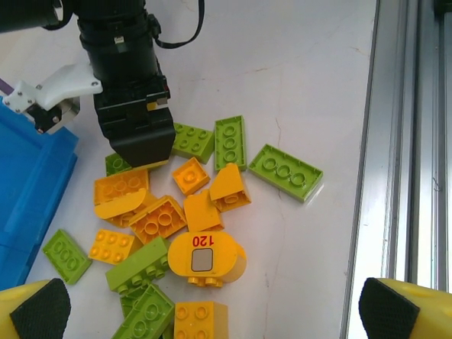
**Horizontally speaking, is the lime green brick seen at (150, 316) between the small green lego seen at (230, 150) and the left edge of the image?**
yes

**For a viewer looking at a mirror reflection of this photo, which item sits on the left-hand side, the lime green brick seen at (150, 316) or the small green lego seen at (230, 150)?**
the small green lego

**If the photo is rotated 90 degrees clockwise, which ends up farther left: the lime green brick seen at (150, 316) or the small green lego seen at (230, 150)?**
the lime green brick

